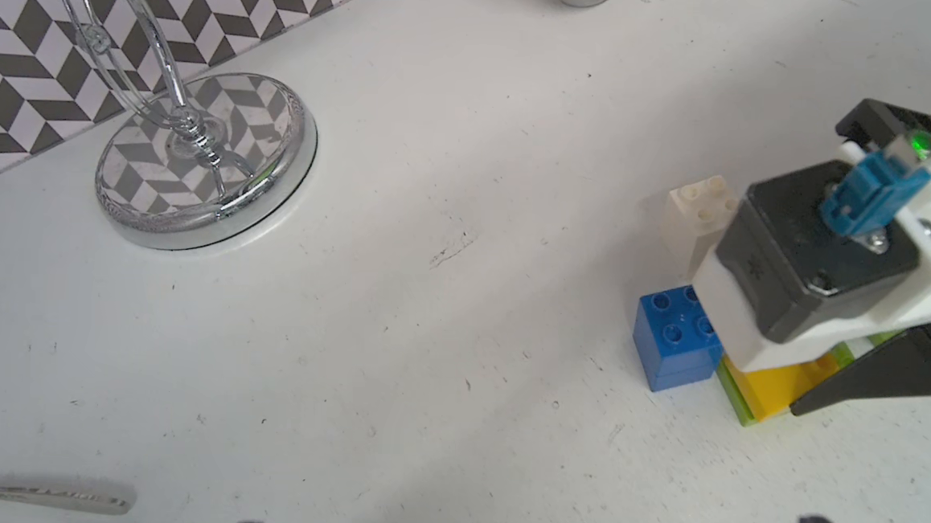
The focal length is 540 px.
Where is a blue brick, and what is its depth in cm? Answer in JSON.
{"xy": [677, 342], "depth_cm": 24.0}
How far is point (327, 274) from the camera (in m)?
0.32
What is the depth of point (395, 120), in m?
0.39
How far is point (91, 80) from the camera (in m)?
0.41
